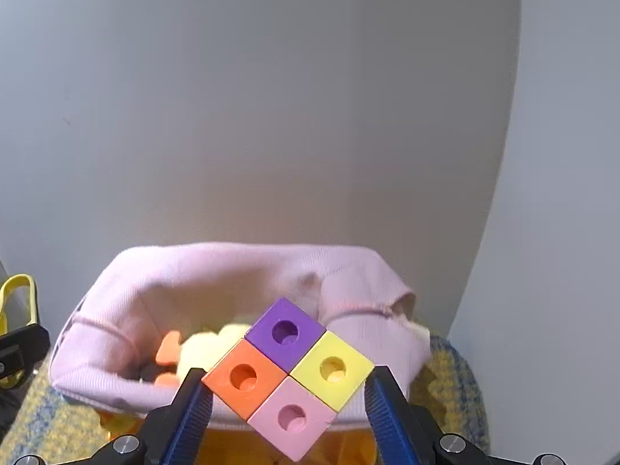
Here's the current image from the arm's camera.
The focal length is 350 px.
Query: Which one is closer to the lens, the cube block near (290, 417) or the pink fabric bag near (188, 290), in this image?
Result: the cube block
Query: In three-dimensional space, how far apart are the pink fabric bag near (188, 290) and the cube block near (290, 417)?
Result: about 28.9 centimetres
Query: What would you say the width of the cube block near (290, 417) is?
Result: about 2.0 centimetres
